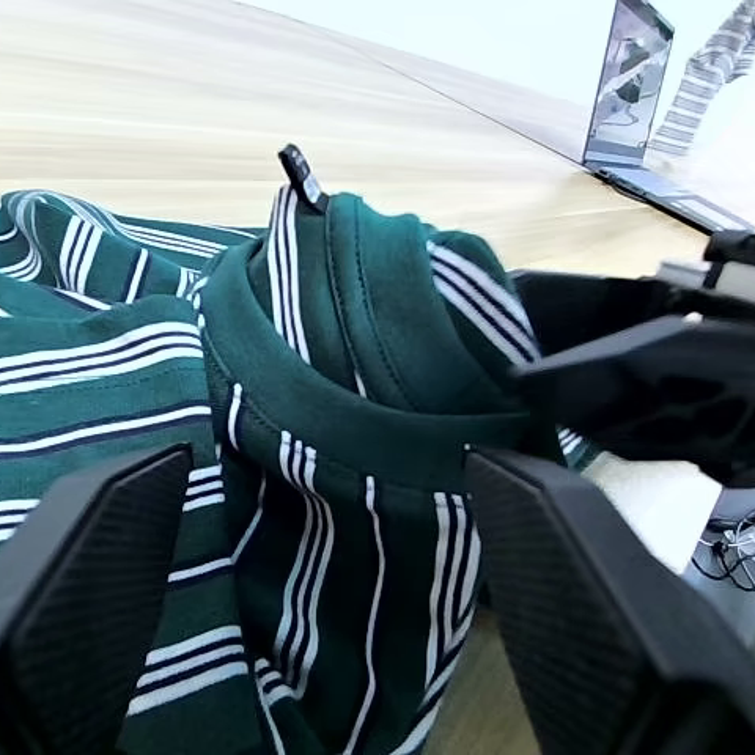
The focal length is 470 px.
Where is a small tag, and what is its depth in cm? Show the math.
Pixel: (299, 175)
Edges: (284, 147), (320, 212)
Size in the image = sqrt((320 - 284)**2 + (212 - 147)**2) = 74 px
Physical size ~ 1.9 cm
Distance from the camera = focal length * physical size / size in the image = 470 * 1.9 / 74 = 12.1 cm
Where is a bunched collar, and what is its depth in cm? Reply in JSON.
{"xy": [335, 409], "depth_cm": 11.5}
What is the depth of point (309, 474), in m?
0.12
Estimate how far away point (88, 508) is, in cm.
6.6
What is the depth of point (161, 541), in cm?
8.6
